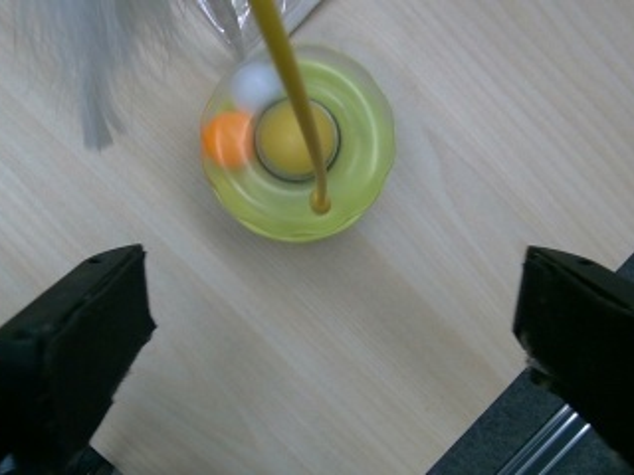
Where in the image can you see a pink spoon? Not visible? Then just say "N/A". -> N/A
Guess how far the white feathery tuft is from the lens. Report lengths in centimeters. Answer in a sentence. Not visible? Then just say "N/A". -> The range from the camera to the white feathery tuft is 22 centimetres.
how far apart the point at (x=312, y=230) and the point at (x=117, y=456)
Report lengths in centimeters. Answer in a sentence. -> The point at (x=312, y=230) and the point at (x=117, y=456) are 17 centimetres apart.
